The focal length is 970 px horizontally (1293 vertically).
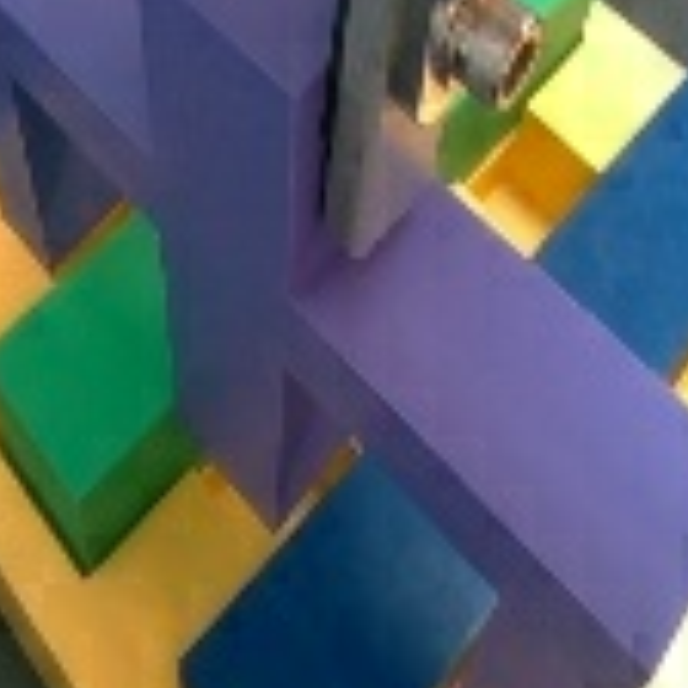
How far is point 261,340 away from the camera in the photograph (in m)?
0.161

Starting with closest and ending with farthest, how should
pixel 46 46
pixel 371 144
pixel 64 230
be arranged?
pixel 371 144, pixel 46 46, pixel 64 230

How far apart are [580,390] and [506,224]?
167 mm

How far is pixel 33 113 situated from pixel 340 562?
0.309 feet

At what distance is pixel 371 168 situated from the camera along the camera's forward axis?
0.127m

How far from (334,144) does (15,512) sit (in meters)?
0.134

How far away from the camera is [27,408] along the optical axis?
0.671ft

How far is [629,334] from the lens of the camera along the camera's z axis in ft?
0.763

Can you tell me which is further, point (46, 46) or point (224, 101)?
point (46, 46)

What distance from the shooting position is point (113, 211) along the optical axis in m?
0.243

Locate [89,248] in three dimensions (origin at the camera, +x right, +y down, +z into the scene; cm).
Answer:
(-6.7, -1.9, 24.5)

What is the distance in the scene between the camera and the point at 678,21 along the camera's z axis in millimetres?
403

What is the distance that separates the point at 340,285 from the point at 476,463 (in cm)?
2.9

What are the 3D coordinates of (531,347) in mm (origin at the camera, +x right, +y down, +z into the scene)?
(27, 0, 148)

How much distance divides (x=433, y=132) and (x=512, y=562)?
47 millimetres

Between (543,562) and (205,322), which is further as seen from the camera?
(205,322)

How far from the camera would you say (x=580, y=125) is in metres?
0.298

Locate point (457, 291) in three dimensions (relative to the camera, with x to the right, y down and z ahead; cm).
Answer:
(1.7, -0.6, 15.0)

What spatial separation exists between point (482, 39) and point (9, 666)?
20.8 centimetres

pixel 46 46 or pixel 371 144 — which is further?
pixel 46 46

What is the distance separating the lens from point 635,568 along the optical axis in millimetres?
135

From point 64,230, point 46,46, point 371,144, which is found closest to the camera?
point 371,144

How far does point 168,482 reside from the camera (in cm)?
22.8
